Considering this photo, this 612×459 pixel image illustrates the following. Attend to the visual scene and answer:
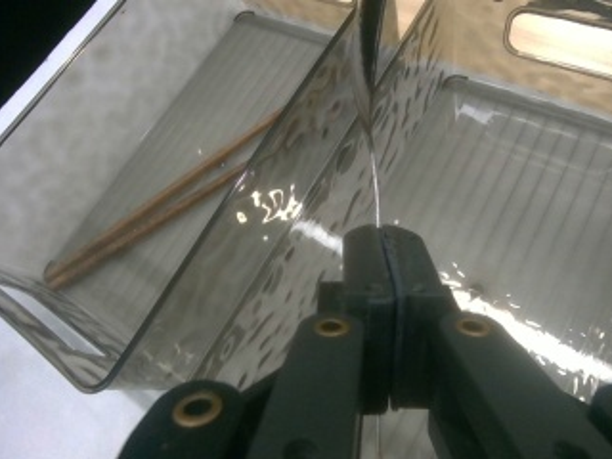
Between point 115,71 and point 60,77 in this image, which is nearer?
point 60,77

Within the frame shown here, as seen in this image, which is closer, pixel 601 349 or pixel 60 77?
pixel 601 349

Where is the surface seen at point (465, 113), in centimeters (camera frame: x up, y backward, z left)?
(7.3, -25.4, -10.1)

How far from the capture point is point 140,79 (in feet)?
0.989

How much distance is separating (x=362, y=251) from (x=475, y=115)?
0.202 meters

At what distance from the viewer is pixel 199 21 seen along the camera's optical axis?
0.322 metres

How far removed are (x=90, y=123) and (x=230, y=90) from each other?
0.096m

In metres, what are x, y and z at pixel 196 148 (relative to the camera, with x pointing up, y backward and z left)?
(0.058, -0.304, 0.078)

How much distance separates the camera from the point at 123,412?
0.818 ft

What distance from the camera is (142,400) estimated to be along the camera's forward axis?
249 mm

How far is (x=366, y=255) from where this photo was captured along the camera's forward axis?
0.292 ft

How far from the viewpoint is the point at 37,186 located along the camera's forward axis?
0.275m

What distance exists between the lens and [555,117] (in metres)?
0.236

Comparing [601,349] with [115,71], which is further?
[115,71]

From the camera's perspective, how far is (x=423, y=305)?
75 millimetres

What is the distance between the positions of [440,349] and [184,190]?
0.824 ft

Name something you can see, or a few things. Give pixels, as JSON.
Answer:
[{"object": "thin metal utensil", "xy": [371, 144]}]

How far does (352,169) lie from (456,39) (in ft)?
0.370
